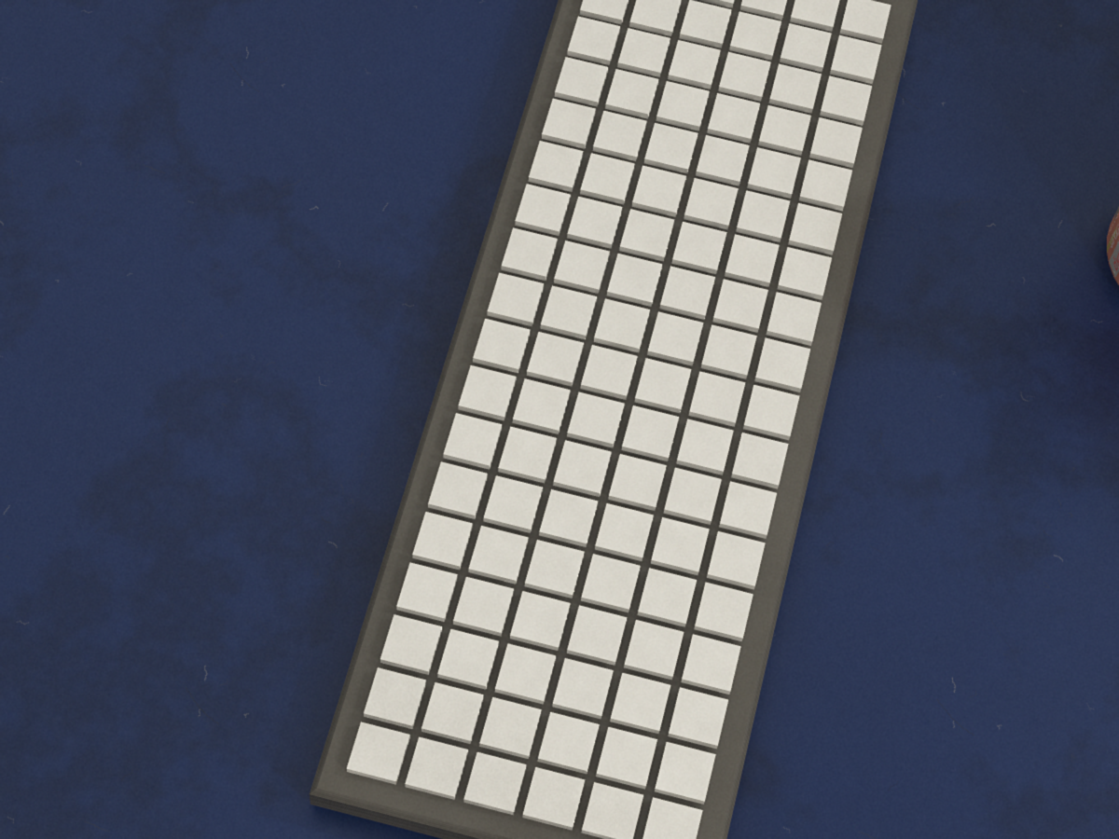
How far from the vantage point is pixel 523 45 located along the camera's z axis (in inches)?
35.92

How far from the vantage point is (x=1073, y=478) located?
841mm

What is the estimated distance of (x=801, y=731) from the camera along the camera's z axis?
2.605 ft

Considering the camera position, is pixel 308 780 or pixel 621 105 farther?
pixel 621 105

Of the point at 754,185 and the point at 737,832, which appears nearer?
the point at 737,832

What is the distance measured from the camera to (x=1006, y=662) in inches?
31.85

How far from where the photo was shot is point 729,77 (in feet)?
2.920

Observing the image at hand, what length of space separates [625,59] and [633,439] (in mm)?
156

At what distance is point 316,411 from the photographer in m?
0.838

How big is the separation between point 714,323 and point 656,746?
156mm

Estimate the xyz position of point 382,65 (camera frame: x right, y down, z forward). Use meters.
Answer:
(-0.066, -0.131, 0.905)

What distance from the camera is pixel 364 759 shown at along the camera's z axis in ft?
2.507

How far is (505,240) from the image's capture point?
857mm

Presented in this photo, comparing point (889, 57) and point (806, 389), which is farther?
point (889, 57)

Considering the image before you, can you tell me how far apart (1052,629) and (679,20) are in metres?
0.265

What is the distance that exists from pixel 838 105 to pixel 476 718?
0.887ft

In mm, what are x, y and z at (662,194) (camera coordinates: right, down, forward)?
(37, -80, 865)
